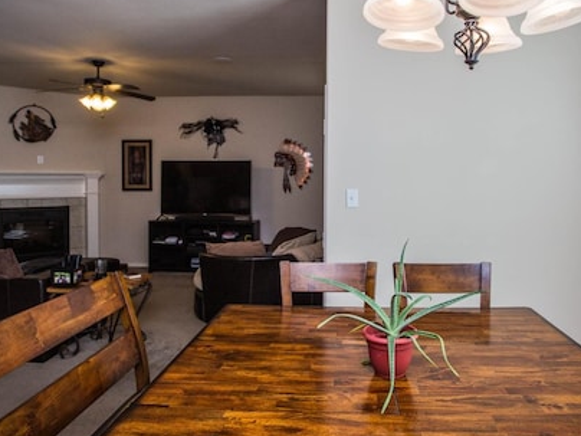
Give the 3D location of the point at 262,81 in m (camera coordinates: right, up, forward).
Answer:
(-0.33, 1.70, 5.46)

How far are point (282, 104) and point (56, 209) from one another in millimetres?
3470

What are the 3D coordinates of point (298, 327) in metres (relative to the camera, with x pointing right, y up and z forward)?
(0.03, -0.37, 1.57)

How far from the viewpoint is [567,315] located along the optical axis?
264 centimetres

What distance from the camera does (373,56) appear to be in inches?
103

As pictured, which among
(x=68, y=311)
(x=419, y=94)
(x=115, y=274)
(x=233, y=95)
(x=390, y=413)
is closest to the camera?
(x=390, y=413)

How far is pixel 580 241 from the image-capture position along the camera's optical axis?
2.59 metres

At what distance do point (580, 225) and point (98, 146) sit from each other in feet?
20.6

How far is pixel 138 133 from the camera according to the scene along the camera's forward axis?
6738mm

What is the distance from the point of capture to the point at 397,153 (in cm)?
266

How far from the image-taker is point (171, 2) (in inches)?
119

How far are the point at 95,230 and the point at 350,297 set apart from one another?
513 centimetres

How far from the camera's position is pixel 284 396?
1.09 meters

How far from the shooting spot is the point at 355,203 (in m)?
2.72

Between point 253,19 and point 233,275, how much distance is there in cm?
199

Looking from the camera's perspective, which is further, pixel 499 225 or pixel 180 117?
pixel 180 117

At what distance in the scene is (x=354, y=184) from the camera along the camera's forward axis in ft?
8.89

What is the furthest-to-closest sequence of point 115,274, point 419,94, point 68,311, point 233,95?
1. point 233,95
2. point 419,94
3. point 115,274
4. point 68,311

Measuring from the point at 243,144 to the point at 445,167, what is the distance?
4.35 m

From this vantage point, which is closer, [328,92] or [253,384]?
[253,384]

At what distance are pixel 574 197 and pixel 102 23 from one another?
143 inches

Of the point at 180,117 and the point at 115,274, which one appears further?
the point at 180,117

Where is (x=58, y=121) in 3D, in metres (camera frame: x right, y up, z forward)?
(-3.22, 1.37, 6.53)
